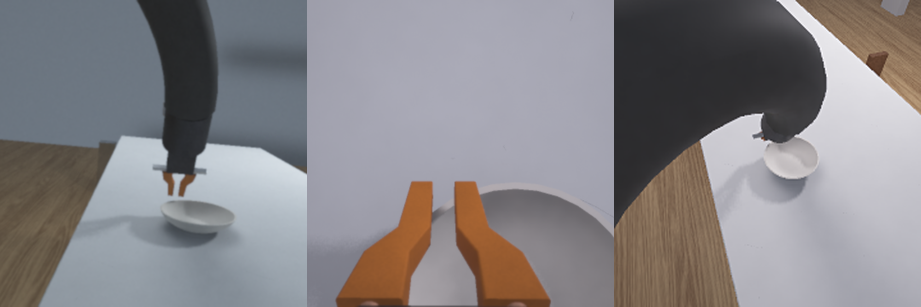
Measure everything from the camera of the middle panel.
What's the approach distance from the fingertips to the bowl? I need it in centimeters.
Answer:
Approx. 0.9 cm.
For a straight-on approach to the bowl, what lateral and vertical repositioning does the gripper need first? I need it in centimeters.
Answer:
Needs 5.5 cm right and 3.9 cm down to point at the bowl.
